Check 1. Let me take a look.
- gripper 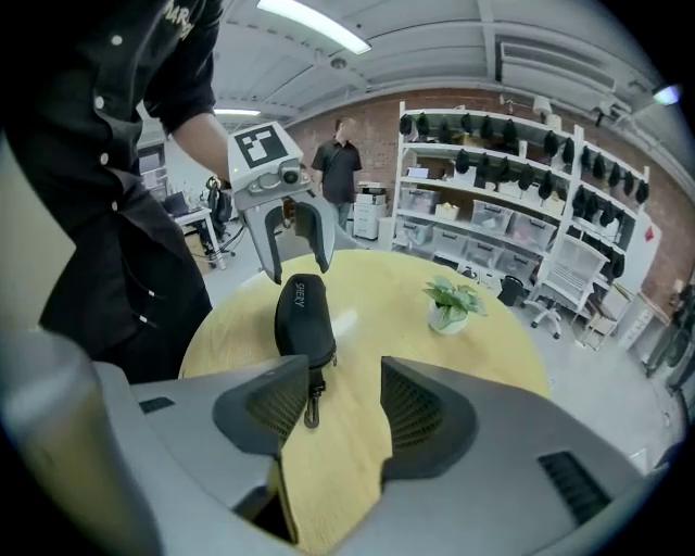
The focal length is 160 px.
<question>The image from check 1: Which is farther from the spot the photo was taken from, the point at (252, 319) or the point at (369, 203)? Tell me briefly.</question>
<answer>The more distant is the point at (369, 203).</answer>
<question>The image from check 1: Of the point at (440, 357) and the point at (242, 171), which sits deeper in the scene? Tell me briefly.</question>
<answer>Probably the point at (440, 357).</answer>
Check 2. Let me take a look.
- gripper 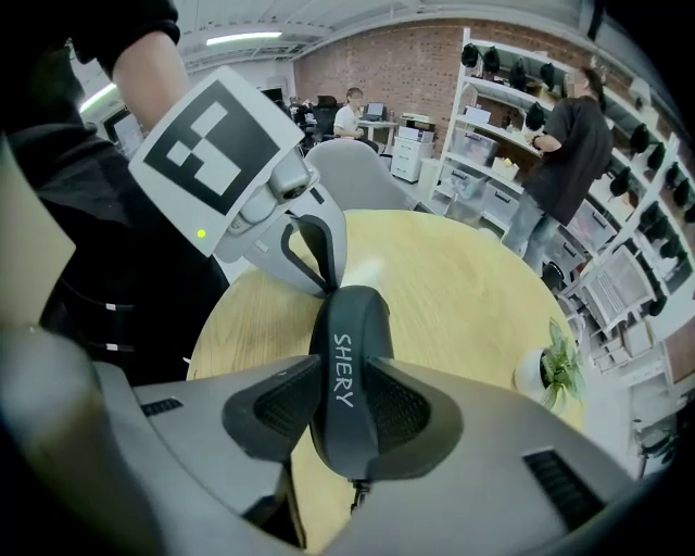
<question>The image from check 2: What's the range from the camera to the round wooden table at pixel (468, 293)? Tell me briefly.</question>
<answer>The depth is 20.1 cm.</answer>
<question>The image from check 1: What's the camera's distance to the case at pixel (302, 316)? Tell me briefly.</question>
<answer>I'd estimate 19.1 cm.</answer>
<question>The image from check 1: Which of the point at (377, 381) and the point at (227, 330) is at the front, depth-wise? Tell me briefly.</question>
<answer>The point at (377, 381).</answer>
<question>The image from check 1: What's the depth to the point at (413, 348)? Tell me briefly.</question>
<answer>That's 21.3 cm.</answer>
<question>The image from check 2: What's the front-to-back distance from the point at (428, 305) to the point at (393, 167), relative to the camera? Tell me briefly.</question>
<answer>201.8 cm more distance.</answer>
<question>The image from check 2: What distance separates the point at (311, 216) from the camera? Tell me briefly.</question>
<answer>Close to 13.8 cm.</answer>
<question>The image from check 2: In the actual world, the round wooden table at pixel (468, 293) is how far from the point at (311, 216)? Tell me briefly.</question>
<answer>It's about 22.7 cm.</answer>
